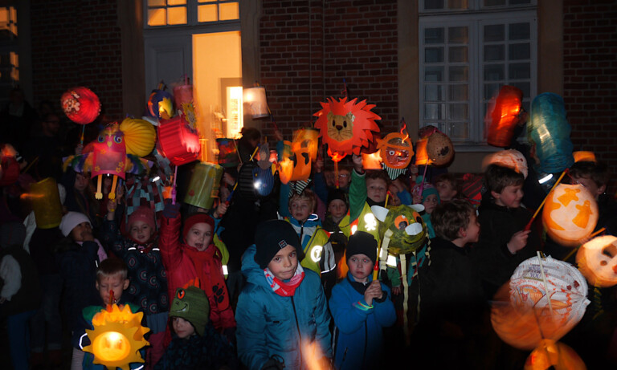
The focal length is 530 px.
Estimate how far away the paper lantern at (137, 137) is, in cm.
413.3
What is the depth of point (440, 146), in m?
5.10
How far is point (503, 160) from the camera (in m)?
4.22
